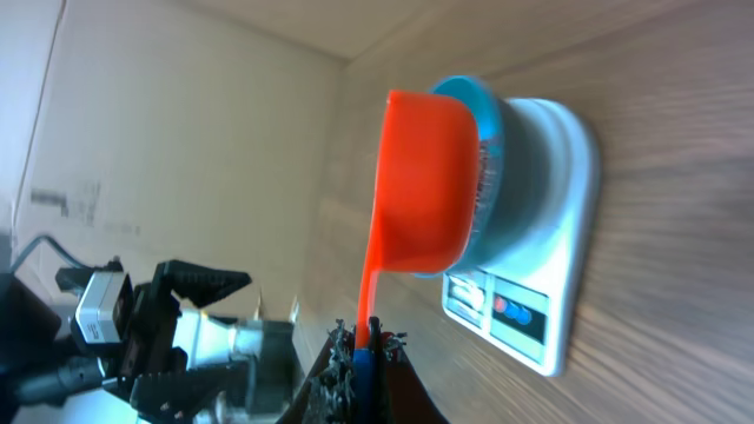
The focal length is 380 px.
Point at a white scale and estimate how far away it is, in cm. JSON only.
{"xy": [509, 299], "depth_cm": 32.7}
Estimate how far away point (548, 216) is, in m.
0.29
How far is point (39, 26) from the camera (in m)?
0.80
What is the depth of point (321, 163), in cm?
108.5
